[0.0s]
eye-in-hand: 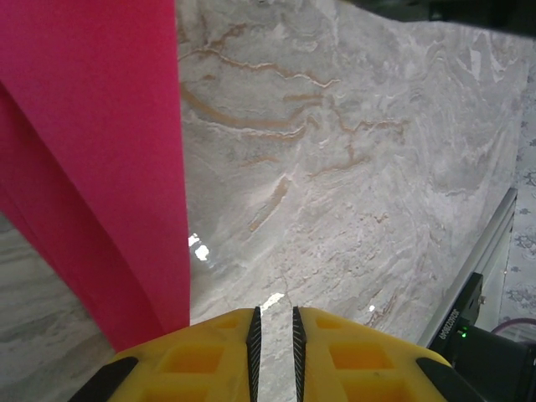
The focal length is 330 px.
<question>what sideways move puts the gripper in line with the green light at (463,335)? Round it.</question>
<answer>That's 19 cm to the right.</answer>
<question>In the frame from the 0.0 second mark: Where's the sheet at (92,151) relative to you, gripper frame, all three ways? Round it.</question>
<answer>The sheet at (92,151) is 4 cm to the left, 5 cm up and 0 cm back.</answer>
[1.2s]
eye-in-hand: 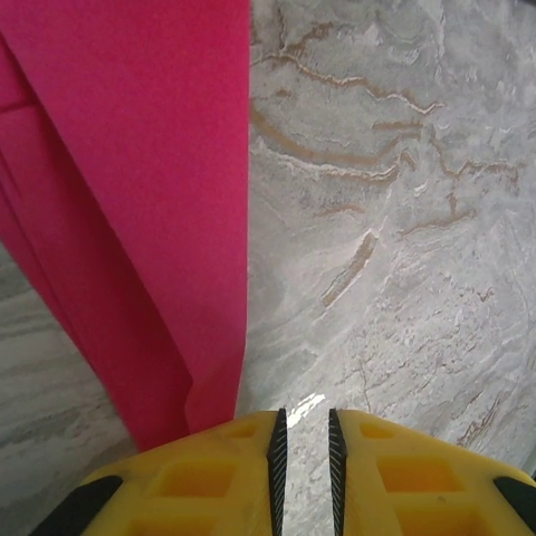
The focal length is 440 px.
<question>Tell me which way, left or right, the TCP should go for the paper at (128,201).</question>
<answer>It's left for the paper at (128,201).</answer>
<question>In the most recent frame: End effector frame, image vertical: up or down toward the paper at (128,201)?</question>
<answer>Move the hand up.</answer>
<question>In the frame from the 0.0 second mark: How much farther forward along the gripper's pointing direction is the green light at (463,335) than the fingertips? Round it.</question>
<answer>17 cm from the fingertips.</answer>
